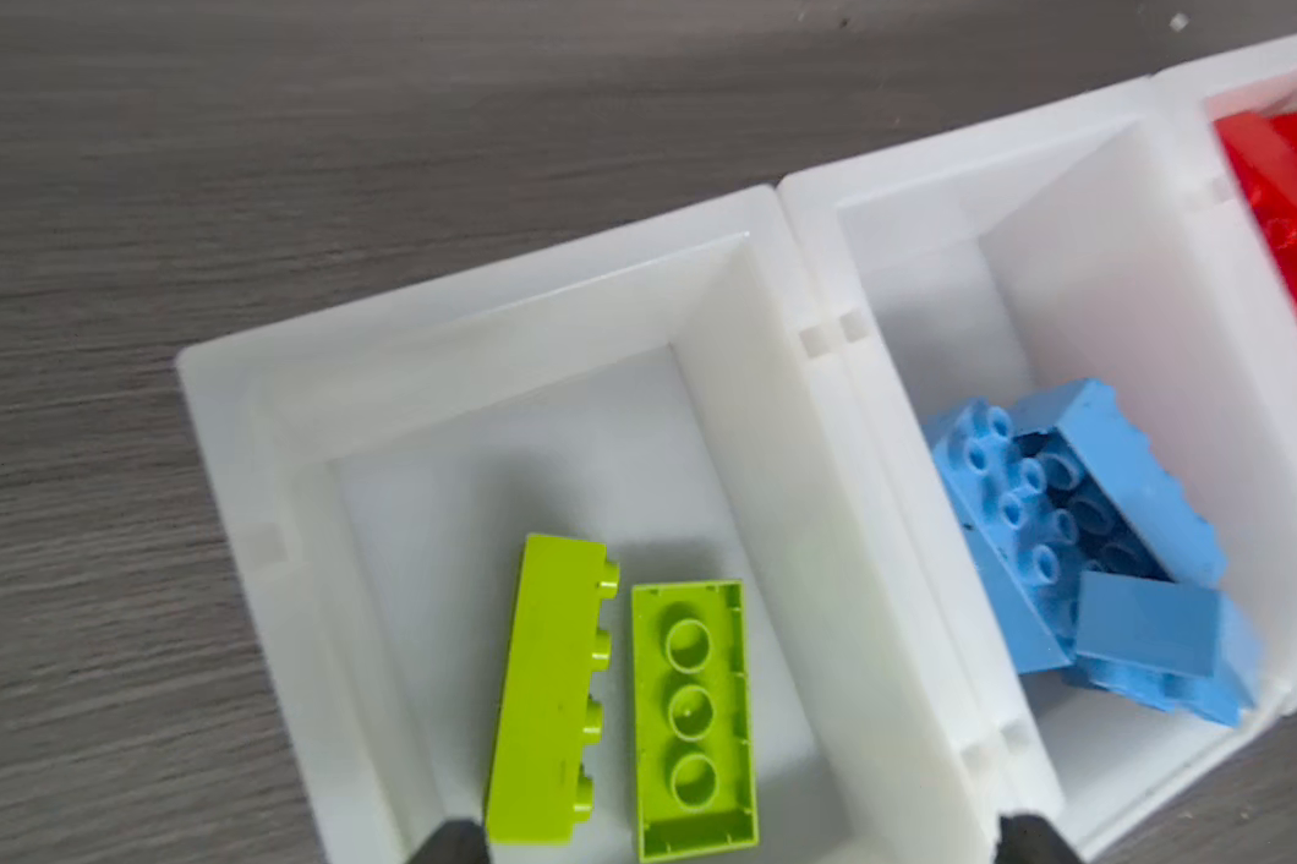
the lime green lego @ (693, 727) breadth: 32 millimeters
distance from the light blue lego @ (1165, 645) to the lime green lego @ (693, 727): 118 millimeters
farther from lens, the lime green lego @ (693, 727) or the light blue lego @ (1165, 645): The lime green lego
